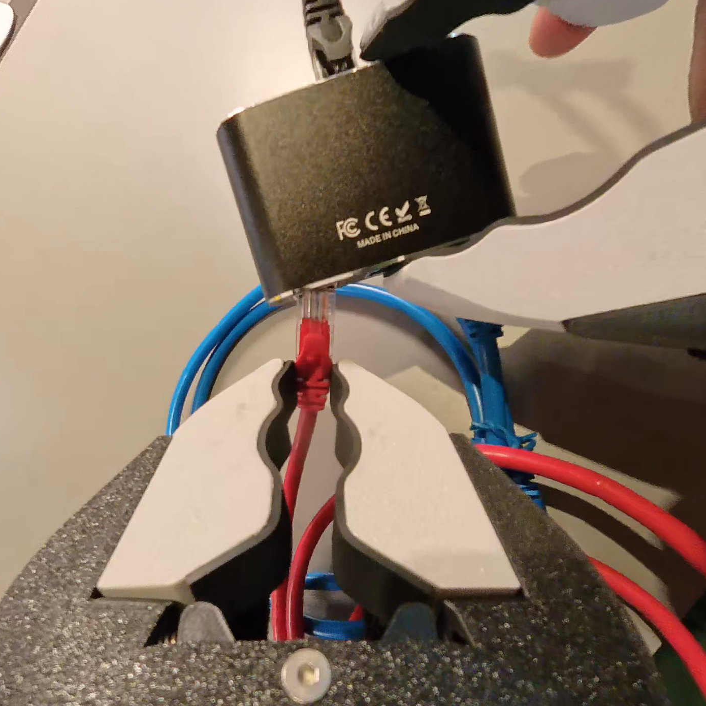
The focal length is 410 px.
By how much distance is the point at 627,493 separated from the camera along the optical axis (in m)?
0.11

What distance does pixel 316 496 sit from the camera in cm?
16.1

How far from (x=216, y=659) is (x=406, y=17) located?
13.3 cm

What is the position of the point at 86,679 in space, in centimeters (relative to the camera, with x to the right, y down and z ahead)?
(-3.2, 3.9, 4.2)

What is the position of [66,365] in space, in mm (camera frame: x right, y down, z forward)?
(-172, 9, 226)

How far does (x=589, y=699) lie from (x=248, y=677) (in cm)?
4.2

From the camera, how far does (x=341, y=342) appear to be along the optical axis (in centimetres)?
18.0

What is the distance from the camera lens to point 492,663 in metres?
0.05

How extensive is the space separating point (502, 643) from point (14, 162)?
1.368 ft

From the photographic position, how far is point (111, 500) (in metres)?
0.07

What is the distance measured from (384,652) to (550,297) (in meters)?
0.08

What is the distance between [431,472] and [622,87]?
0.17 m

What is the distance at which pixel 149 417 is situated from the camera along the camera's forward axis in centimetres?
19.7

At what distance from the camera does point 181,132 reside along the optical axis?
25.2 cm

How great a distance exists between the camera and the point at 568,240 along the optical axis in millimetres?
91

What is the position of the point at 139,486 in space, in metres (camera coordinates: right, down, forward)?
(-0.042, 0.027, 0.074)

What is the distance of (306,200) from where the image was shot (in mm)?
115
